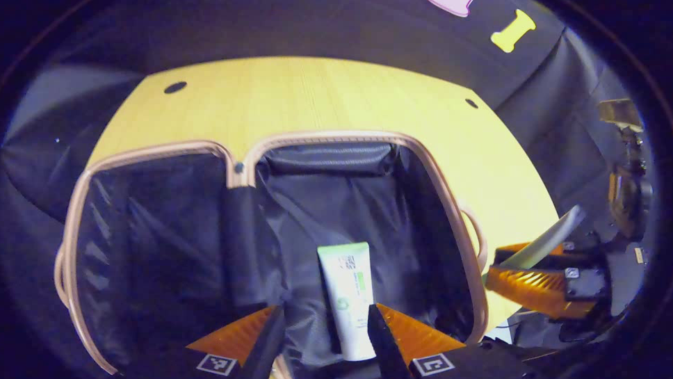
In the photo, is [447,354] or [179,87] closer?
[447,354]

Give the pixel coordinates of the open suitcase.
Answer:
(90, 183)

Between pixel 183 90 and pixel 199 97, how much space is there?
0.196ft

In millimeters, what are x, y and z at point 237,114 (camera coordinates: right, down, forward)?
(-157, -141, 317)

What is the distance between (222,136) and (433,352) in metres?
0.351

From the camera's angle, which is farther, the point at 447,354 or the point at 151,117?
the point at 151,117

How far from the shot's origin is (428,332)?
0.083m

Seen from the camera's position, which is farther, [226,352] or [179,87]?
[179,87]

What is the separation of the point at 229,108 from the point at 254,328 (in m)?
0.357

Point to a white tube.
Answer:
(348, 299)

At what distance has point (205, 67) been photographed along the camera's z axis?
0.370 metres

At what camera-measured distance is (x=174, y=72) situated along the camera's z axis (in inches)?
13.60

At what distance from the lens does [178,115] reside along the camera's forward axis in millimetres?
289

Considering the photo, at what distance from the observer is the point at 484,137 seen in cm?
50.5

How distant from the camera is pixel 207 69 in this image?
1.204 feet

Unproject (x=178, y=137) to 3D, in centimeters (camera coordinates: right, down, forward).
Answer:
(-23.9, -9.7, 27.0)

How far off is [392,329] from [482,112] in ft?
2.533

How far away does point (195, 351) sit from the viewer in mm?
52

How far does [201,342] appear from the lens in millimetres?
64
